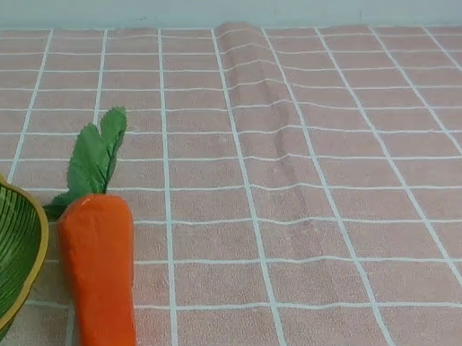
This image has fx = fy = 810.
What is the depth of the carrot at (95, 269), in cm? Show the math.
Actual size ≈ 3.1 cm
Endpoints: (64, 271), (132, 267)
Size in pixels = √((132 - 64)² + (271 - 267)²) = 68 px
Distance = focal length × actual size / size in pixels = 810 × 3.1 / 68 = 36.9 cm
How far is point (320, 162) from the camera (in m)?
0.508
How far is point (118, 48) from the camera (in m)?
0.677
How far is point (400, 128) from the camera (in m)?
0.548
